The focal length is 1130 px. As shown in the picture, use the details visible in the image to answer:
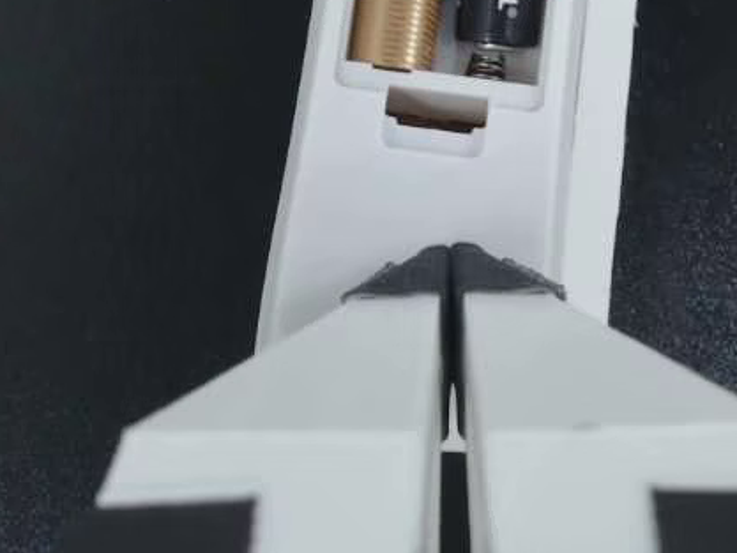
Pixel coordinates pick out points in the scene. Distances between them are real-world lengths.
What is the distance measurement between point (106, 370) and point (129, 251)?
0.070 ft

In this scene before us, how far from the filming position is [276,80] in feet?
0.680

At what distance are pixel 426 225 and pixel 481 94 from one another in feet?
0.076

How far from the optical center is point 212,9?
0.685 ft

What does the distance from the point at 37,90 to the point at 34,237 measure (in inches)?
1.06

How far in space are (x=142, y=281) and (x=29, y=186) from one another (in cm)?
2.7

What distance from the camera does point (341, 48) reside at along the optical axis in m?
0.179

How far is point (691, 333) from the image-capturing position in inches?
7.91

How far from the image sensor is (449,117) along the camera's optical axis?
0.181m

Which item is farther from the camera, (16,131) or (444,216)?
(16,131)

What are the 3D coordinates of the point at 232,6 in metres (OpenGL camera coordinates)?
(-0.025, 0.050, -0.209)

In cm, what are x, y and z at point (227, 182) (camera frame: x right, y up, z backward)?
(-2.5, 1.7, -20.6)

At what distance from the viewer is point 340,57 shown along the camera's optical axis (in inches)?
7.03

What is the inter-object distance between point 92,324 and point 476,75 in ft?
0.267

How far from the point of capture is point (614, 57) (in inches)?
8.08

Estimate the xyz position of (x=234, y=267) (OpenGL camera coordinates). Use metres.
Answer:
(-0.024, 0.002, -0.205)

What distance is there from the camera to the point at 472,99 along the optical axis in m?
0.177

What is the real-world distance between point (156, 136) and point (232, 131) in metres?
0.014

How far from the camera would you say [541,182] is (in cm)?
17.5

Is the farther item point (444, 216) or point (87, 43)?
point (87, 43)
